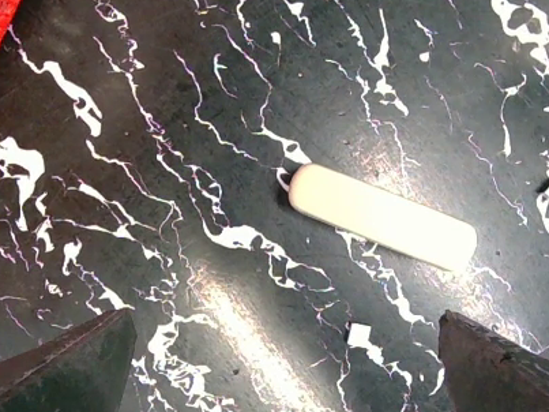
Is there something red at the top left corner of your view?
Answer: Yes, there is
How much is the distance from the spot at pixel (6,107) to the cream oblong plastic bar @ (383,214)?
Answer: around 9 inches
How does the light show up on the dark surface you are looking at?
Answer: As bright, glossy reflections
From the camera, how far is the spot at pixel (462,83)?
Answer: around 13 inches
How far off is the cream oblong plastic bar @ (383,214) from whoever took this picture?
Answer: around 11 inches
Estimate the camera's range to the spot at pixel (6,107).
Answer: around 13 inches
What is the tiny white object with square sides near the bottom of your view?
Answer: A small white cube
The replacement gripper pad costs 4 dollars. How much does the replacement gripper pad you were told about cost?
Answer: The replacement gripper pad costs 4 dollars.
